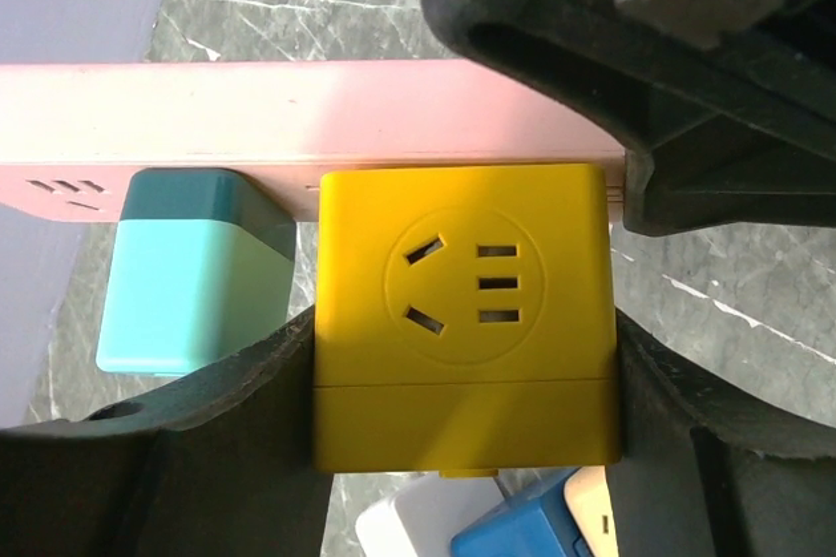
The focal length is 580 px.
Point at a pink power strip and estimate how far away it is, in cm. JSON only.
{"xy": [53, 130], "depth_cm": 12.3}
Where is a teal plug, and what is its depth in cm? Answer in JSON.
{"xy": [202, 258], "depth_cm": 11.9}
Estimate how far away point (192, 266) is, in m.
0.12
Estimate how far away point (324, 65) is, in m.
0.13
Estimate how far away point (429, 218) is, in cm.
11.1
